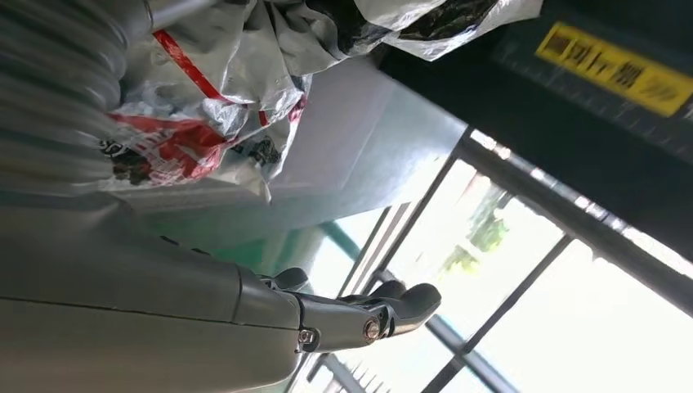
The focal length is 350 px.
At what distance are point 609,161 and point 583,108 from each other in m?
0.04

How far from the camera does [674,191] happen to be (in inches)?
8.52

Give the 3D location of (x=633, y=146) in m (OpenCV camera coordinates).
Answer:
(0.186, -0.034, 0.225)

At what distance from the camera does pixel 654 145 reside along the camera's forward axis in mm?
219

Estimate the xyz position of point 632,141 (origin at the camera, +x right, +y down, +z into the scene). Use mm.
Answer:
(185, -38, 225)

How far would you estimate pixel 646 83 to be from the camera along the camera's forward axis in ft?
0.71

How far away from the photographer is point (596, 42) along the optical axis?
0.23 m

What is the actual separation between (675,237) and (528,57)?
0.496 ft

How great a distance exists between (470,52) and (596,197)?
0.14 meters

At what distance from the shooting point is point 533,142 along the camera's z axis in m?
0.26

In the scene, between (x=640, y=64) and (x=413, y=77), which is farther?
(x=413, y=77)

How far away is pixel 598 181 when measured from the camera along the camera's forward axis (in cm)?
23.9

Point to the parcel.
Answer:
[204, 123]

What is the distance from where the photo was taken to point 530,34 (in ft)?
0.82

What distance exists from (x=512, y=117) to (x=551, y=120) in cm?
2.6

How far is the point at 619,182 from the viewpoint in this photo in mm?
232

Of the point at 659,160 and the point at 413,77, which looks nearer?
the point at 659,160
